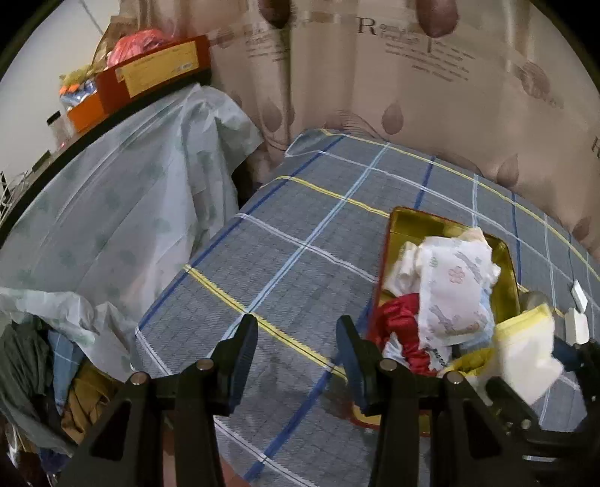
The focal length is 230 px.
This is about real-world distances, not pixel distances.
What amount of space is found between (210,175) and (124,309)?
517 mm

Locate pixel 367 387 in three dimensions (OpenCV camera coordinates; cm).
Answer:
(2.5, 4.5, 6.8)

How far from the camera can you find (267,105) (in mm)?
432

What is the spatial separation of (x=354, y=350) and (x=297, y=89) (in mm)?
490

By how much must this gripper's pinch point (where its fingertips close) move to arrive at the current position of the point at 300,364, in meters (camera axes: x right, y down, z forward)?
(0.004, 0.065, 0.070)

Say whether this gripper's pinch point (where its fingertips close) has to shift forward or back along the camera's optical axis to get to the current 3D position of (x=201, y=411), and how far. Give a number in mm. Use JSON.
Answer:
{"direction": "back", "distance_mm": 78}

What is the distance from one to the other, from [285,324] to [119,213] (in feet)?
1.86

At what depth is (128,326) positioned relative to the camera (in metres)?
0.57

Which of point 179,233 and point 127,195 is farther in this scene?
point 179,233

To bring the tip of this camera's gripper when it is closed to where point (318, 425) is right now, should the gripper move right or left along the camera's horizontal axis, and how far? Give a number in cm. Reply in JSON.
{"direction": "right", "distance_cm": 2.0}

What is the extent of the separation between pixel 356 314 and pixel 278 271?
0.10 meters

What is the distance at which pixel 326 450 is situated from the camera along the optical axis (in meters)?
0.15

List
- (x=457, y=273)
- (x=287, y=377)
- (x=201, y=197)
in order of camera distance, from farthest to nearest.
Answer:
(x=201, y=197)
(x=287, y=377)
(x=457, y=273)

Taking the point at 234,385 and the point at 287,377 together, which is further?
the point at 287,377

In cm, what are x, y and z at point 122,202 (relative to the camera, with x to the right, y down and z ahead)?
(-46.8, -15.0, 48.1)

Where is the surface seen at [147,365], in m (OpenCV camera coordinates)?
(-0.166, 0.120, 0.199)

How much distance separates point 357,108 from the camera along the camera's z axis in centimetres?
43.9

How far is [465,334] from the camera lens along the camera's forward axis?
0.16 metres

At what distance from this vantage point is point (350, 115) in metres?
0.46

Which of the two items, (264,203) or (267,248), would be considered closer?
(267,248)

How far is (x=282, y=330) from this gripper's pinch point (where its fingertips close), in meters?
0.10

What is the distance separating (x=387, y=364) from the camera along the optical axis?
0.245 ft

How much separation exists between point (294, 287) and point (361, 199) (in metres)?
0.18

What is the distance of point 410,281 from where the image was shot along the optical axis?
8.08 inches

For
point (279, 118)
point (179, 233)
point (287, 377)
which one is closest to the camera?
point (287, 377)

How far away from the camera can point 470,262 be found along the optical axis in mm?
156

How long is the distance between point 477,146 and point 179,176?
0.74m
